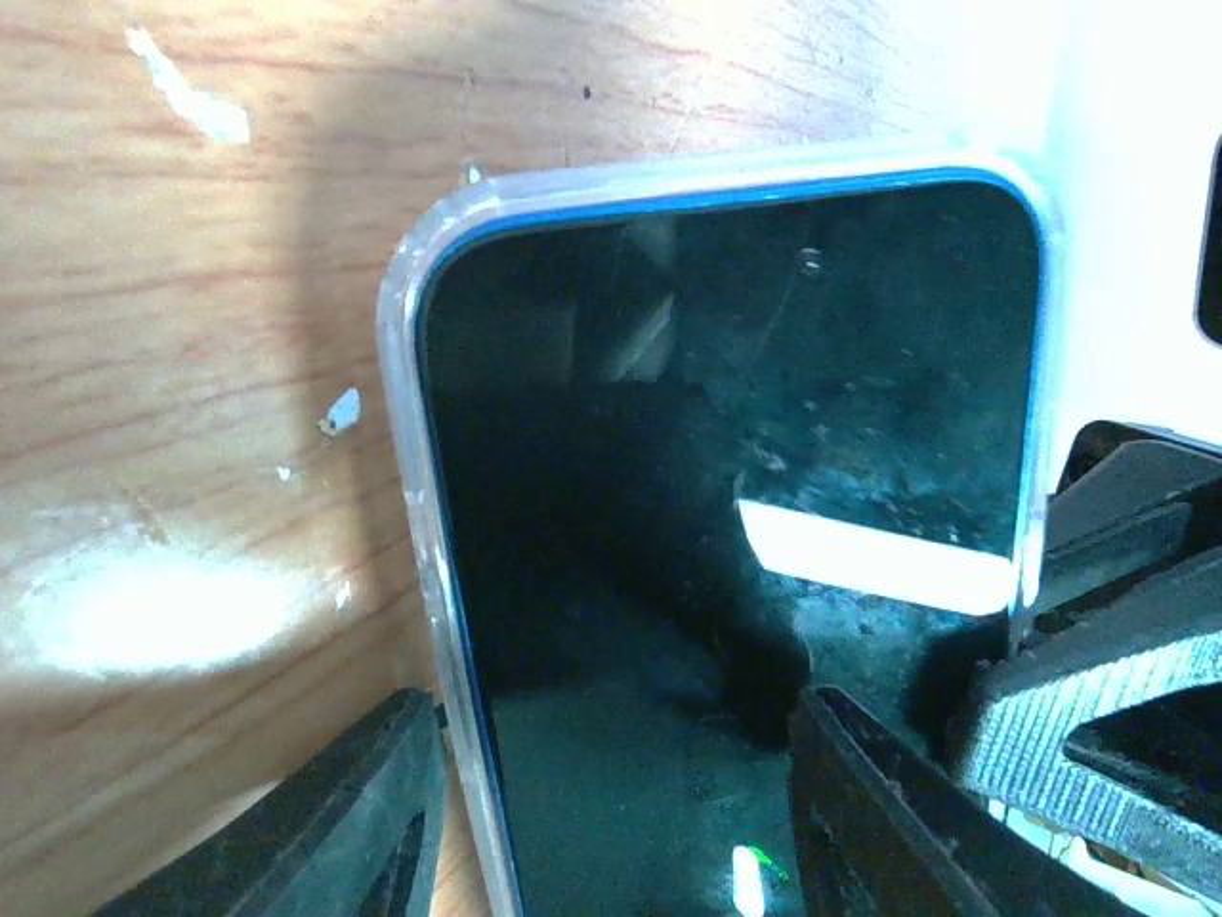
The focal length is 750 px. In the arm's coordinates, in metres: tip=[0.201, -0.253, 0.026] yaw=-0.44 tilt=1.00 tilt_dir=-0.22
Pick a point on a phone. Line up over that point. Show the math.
Phone: pixel (694, 386)
Where the gripper would land: (615, 734)
Gap right in the picture: about 0.003 m
Gap up in the picture: about 0.045 m
Picture right, in the arm's axes = (cos(yaw), sin(yaw)) = (cos(-0.44), sin(-0.44)) = (0.905, -0.426)
Picture up, in the arm's axes = (-sin(yaw), cos(yaw)) = (0.426, 0.905)
Move = gap right * picture right + gap up * picture up = 0.003 * (0.905, -0.426) + 0.045 * (0.426, 0.905) = (0.022, 0.039) m
Goal = tip + move = (0.201, -0.253) + (0.022, 0.039) = (0.223, -0.214) m
Distance to move = sqrt(0.022^2 + 0.039^2) = 0.045 m
Lined up before the move (within 0.02 m)? 0.045 >= 0.02, so no
